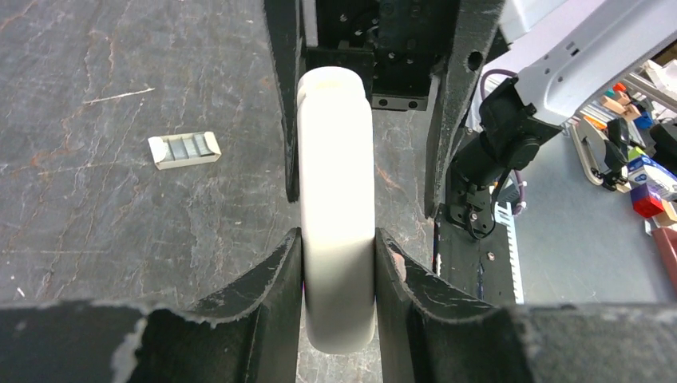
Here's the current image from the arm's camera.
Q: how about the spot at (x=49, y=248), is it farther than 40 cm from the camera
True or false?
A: False.
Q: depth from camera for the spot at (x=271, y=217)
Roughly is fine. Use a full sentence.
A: The camera is separated from the spot at (x=271, y=217) by 36 cm.
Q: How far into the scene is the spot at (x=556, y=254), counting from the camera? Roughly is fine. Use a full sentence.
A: Seen from the camera, the spot at (x=556, y=254) lies at a depth of 50 cm.
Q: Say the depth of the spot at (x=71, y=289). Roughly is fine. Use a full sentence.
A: In camera coordinates, the spot at (x=71, y=289) has a depth of 26 cm.
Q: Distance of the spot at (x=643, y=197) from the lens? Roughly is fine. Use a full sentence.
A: From the viewpoint of this photo, the spot at (x=643, y=197) is 66 cm away.
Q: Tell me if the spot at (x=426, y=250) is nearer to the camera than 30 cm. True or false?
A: False.
